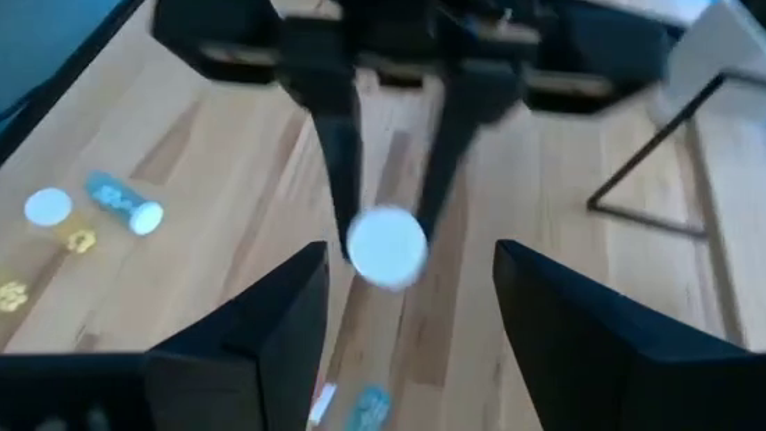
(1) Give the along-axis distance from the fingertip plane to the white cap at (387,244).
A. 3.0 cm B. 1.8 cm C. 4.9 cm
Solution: A. 3.0 cm
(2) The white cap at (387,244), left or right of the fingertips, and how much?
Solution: left: 0.7 cm
